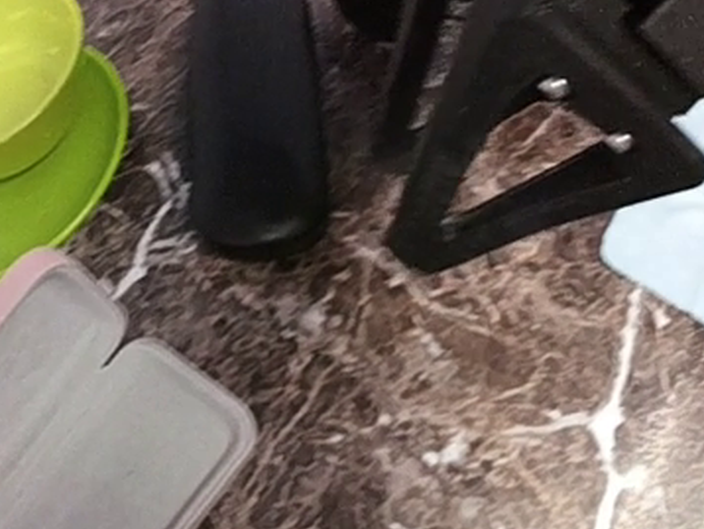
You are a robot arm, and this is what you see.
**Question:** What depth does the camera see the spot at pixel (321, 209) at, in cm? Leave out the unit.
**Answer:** 28.1

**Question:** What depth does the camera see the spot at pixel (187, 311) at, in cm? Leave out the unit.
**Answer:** 28.8

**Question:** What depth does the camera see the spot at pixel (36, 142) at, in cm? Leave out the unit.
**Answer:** 28.3

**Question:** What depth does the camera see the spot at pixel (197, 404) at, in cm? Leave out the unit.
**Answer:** 26.7

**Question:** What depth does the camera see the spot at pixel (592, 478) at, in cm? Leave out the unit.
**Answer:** 25.7

